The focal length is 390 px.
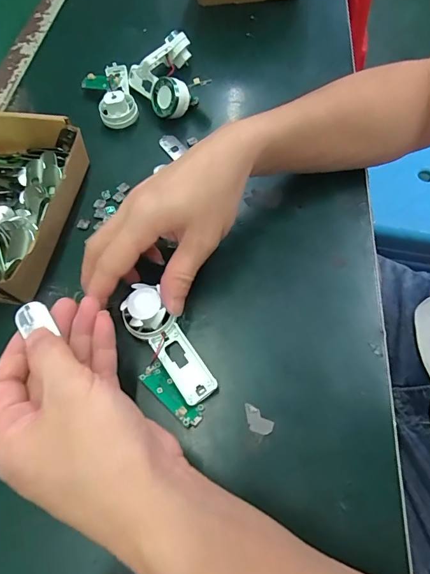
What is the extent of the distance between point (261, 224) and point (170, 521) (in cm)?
23.7

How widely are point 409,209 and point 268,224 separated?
456mm

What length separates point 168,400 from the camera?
0.917 ft

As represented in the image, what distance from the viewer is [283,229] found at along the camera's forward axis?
1.129 ft

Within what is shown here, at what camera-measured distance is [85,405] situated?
18.7 centimetres

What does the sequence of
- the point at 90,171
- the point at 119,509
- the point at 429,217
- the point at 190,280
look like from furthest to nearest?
the point at 429,217 → the point at 90,171 → the point at 190,280 → the point at 119,509

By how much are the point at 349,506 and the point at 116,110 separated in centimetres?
38.6

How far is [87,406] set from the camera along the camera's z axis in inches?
7.35

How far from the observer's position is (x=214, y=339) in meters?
0.311

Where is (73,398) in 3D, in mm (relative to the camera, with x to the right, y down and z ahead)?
(-67, 52, 188)

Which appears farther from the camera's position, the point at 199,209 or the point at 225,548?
the point at 199,209

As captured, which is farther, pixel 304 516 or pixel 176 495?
pixel 304 516

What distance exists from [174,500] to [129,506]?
0.066 ft

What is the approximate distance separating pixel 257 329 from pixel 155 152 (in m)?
0.207

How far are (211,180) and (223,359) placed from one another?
0.137 metres

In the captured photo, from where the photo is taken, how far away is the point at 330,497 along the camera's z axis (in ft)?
0.854

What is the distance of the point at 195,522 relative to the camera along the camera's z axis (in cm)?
17.9

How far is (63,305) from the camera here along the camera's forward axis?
9.76 inches

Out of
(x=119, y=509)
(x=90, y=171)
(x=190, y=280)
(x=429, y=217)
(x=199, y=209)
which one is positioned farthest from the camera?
(x=429, y=217)

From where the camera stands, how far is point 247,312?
0.321 meters

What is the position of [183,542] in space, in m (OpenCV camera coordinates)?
(-0.013, 0.103, 0.172)

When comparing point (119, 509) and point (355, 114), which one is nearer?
point (119, 509)

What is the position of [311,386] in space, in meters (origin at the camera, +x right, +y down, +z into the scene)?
(0.071, 0.072, 0.300)
